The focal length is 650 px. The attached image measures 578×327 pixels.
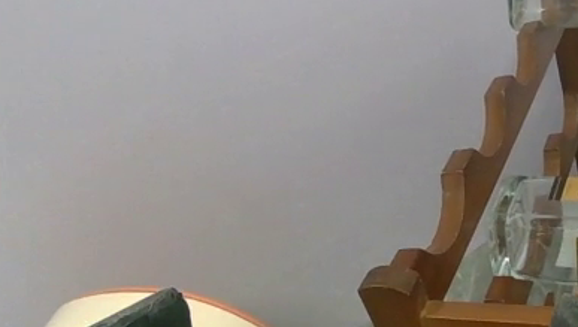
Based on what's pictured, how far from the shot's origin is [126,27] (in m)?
0.539

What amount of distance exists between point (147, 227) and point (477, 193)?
312mm

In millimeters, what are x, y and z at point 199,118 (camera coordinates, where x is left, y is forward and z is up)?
(73, 576, 37)

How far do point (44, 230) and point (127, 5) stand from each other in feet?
0.633

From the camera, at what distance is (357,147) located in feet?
2.090

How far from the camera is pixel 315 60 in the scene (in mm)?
598

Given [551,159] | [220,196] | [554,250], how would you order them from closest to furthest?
[554,250] → [551,159] → [220,196]

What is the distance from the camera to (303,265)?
65.0 centimetres

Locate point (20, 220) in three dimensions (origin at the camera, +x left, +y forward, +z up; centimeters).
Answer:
(21.0, 54.9, -4.7)

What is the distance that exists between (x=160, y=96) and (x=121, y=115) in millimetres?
34

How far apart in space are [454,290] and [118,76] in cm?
39.1

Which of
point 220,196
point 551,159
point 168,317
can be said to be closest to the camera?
point 168,317

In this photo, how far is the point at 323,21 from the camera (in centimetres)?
59.2

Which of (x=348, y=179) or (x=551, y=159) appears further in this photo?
(x=348, y=179)

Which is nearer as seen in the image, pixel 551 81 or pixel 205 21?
pixel 205 21

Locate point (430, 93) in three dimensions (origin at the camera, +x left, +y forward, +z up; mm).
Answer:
(-145, 649, 71)

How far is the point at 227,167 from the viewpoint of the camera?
59.7 cm

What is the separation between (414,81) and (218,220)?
23.2 cm

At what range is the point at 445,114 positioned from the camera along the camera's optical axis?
0.661 meters

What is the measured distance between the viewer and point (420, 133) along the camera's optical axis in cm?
65.7

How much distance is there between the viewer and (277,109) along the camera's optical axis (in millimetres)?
599

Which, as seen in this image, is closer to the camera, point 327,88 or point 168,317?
point 168,317

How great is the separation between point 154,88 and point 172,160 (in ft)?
0.204
